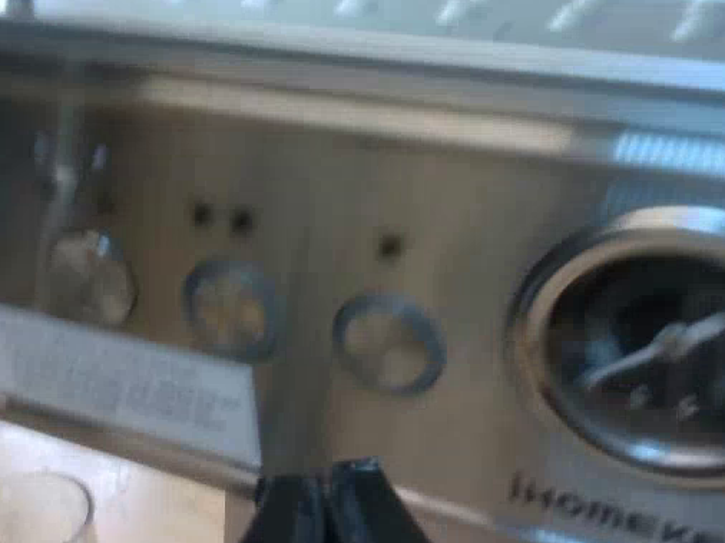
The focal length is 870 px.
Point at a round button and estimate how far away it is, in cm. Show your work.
Position in the image: (387, 340)
Edges: (335, 344), (442, 344)
Span in the image = 442 - 335 = 107 px
Physical span: about 1.9 cm
Depth = focal length * physical span / span in the image = 870 * 1.9 / 107 = 15.4 cm
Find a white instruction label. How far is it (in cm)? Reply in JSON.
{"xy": [189, 400], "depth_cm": 17.6}
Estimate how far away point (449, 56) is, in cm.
12.3
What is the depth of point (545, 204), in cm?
12.5
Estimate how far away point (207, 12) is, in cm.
14.4
